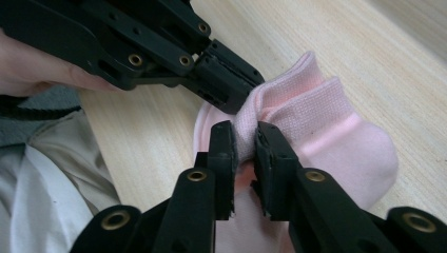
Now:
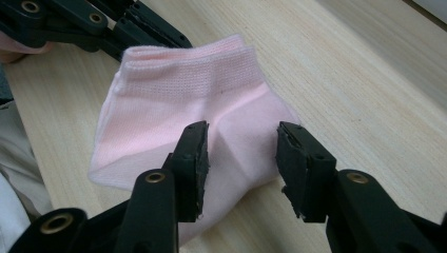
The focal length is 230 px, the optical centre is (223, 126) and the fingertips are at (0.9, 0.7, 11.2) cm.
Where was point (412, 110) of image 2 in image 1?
out of view
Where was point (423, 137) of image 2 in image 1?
out of view
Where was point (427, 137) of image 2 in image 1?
out of view
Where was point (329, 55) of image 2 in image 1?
[408, 85]
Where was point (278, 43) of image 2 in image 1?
[350, 71]
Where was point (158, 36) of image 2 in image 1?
[235, 73]
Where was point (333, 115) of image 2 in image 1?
[415, 154]
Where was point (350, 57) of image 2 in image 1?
[434, 87]
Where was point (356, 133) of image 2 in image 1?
[443, 175]
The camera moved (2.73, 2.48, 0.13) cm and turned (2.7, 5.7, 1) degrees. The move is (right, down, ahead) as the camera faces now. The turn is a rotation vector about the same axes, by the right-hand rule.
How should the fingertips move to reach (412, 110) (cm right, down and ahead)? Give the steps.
Match in image 1: out of view, so can't triangulate
Estimated depth ≈ 12.4 cm
Right of the camera = (x - centre x) * depth / focal length = (412 - 223) * 12.4 / 230 = 10.2 cm
Down from the camera = (y - centre y) * depth / focal length = (110 - 126) * 12.4 / 230 = -0.9 cm
From the fingertips = (right, down, depth) - fingertips = (10.2, -0.9, 12.4) - (0.9, 0.7, 11.2) = (9.3, -1.6, 1.2) cm
Would closing now pinch that exact spot? no
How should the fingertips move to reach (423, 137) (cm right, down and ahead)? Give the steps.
Match in image 1: out of view, so can't triangulate
Estimated depth ≈ 11.8 cm
Right of the camera = (x - centre x) * depth / focal length = (423 - 223) * 11.8 / 230 = 10.3 cm
Down from the camera = (y - centre y) * depth / focal length = (137 - 126) * 11.8 / 230 = 0.6 cm
From the fingertips = (right, down, depth) - fingertips = (10.3, 0.6, 11.8) - (0.9, 0.7, 11.2) = (9.4, -0.1, 0.6) cm
Would closing now pinch that exact spot? no
